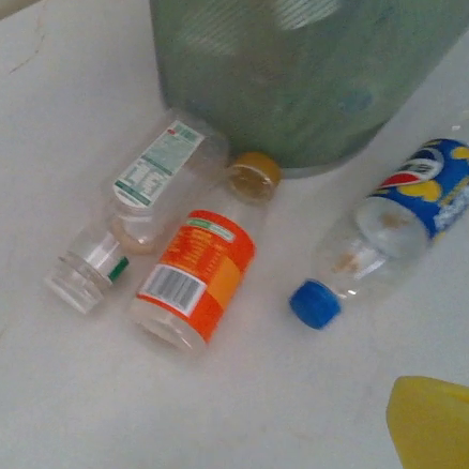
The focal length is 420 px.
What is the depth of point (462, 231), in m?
0.34
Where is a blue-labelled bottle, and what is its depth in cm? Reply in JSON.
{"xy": [375, 245], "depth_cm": 28.6}
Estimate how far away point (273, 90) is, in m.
0.26
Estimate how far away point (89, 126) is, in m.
0.38
